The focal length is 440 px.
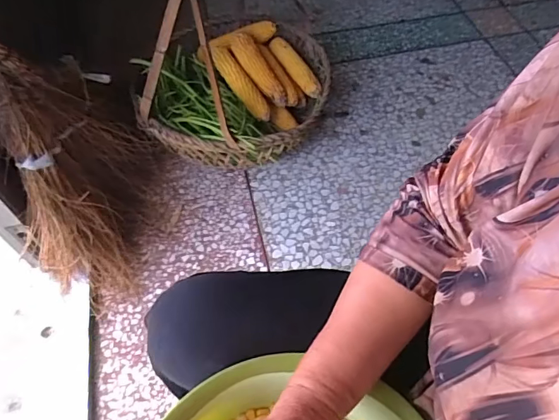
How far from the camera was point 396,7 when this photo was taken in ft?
4.982

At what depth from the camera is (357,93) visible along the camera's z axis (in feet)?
4.087

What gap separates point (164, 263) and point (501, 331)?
79.0 cm

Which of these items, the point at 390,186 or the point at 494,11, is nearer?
the point at 390,186

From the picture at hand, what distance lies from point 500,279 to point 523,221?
0.038m

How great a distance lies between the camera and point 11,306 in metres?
0.911

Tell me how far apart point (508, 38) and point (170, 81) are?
1.126m

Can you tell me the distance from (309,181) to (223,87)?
0.300 m

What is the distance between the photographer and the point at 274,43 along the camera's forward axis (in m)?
1.154

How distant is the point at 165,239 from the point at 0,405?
39.9cm

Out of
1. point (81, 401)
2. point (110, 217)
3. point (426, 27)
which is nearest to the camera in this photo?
point (81, 401)

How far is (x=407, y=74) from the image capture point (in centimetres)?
129.3

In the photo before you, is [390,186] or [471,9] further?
[471,9]

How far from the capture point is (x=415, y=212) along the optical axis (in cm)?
39.1

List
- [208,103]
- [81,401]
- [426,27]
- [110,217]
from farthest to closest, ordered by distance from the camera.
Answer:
[426,27] > [208,103] > [110,217] > [81,401]

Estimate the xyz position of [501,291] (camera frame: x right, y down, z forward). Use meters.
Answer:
(0.132, 0.048, 0.257)

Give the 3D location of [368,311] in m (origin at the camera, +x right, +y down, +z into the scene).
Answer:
(0.076, 0.085, 0.373)

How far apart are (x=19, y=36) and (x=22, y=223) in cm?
128.3

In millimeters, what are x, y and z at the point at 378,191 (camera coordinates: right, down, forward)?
(236, -44, 1040)

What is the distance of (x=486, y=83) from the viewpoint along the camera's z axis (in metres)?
1.264

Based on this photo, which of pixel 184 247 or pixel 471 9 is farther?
pixel 471 9

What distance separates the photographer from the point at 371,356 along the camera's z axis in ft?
1.189

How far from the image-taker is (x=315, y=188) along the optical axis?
105.3cm
